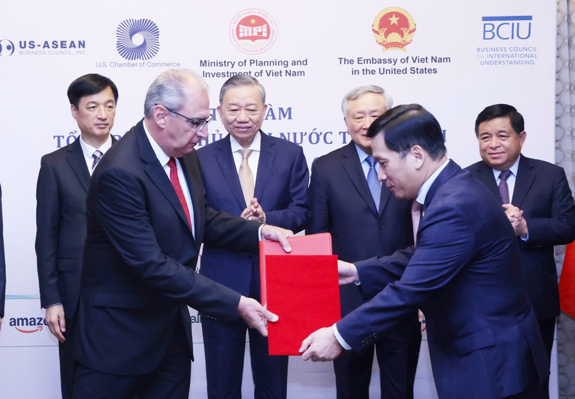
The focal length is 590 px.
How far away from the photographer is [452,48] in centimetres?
384

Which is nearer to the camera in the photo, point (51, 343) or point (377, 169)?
point (377, 169)

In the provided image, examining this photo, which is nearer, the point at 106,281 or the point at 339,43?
the point at 106,281

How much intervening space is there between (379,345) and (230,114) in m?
1.41

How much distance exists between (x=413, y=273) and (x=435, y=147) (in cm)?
44

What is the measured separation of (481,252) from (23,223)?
306cm

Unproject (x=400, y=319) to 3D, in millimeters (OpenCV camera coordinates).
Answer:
(402, 427, 2092)

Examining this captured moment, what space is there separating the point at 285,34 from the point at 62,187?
68.4 inches

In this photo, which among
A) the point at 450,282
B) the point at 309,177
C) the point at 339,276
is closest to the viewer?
the point at 450,282

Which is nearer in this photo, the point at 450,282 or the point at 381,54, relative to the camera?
the point at 450,282

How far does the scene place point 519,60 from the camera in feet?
12.6

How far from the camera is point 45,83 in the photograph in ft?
12.6

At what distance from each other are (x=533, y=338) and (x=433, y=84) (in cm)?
226

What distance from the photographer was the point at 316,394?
3949 millimetres

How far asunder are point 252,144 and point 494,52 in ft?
5.92

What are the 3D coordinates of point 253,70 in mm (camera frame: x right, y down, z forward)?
(-221, -839, 3836)

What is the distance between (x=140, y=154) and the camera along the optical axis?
2.15m

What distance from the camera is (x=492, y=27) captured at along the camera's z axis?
383 cm

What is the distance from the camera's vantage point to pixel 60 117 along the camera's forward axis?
3.85 m

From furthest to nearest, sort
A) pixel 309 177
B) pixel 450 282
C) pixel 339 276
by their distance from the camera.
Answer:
pixel 309 177
pixel 339 276
pixel 450 282

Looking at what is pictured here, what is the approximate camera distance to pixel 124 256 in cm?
209

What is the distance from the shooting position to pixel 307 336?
7.39ft

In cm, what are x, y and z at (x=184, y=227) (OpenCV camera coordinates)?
(-39, 11, 221)
